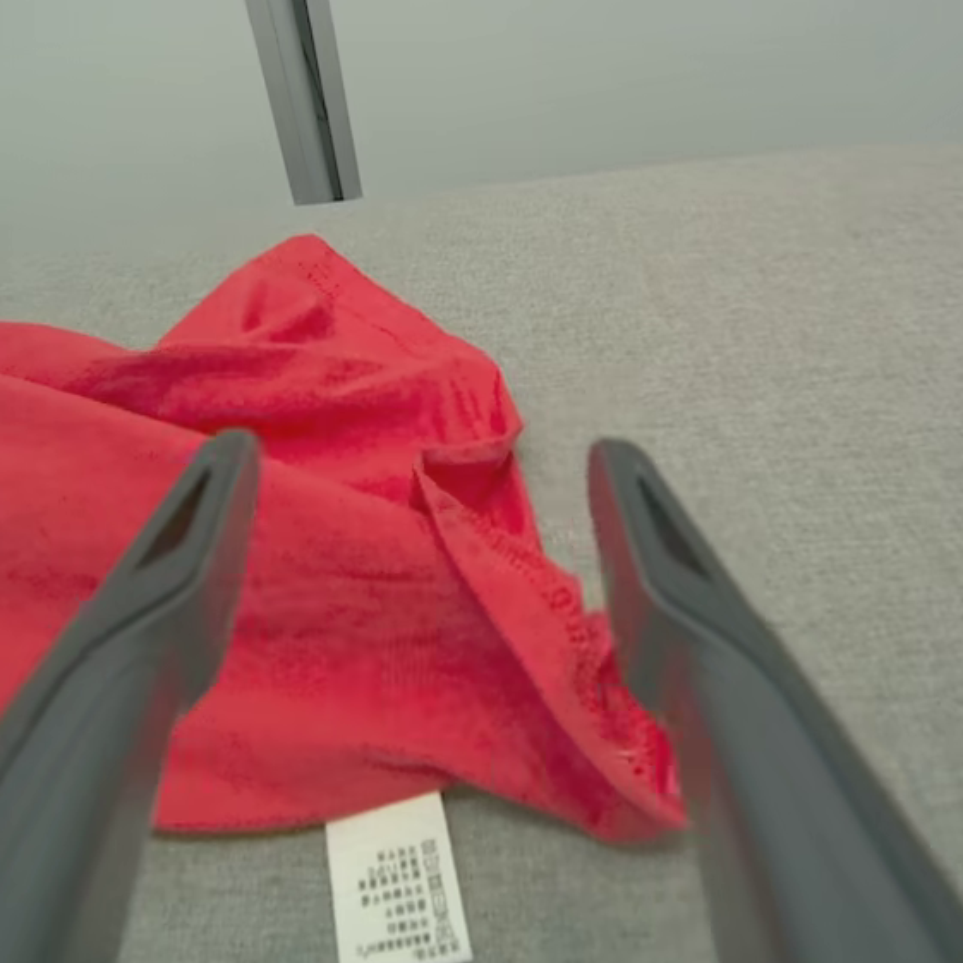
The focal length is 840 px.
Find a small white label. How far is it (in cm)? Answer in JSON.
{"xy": [393, 874], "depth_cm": 16.3}
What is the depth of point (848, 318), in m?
0.292
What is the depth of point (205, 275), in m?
0.379
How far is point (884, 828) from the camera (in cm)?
6.1
